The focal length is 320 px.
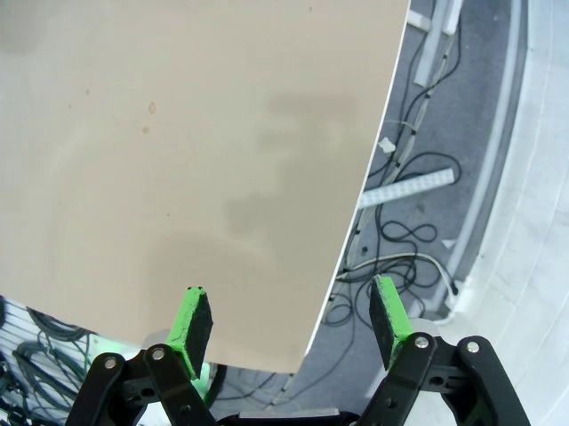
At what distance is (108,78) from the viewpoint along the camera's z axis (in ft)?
0.891

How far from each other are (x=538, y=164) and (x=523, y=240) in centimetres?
33.4

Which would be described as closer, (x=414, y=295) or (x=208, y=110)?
(x=208, y=110)

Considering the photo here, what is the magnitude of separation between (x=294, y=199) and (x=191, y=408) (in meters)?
0.268

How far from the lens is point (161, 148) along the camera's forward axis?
0.988 ft

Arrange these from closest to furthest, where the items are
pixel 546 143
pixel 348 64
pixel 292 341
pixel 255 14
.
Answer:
pixel 255 14
pixel 348 64
pixel 292 341
pixel 546 143

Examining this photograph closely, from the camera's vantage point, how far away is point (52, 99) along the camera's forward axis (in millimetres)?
269

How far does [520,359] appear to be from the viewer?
93.8cm

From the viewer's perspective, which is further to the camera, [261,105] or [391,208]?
[391,208]

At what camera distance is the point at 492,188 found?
4.365 ft

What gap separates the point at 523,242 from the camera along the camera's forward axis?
1.111 metres

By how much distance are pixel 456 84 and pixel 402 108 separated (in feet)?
0.996

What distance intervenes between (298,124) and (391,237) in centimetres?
118.5

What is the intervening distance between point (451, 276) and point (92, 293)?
1.592 metres

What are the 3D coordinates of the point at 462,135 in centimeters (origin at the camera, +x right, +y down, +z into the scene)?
(79.8, -37.7, 126.4)

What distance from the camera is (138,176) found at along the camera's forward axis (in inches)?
12.11

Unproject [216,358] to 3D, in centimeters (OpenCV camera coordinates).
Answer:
(-9.0, 18.3, 39.2)

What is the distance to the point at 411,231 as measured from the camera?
4.547ft

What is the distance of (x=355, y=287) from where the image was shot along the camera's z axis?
55.67 inches

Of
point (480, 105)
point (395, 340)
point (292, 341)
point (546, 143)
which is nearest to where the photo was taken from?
point (395, 340)

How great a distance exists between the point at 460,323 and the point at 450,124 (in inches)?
38.71

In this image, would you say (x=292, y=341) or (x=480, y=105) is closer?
(x=292, y=341)

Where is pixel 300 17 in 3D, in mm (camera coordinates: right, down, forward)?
(16, -198, 272)
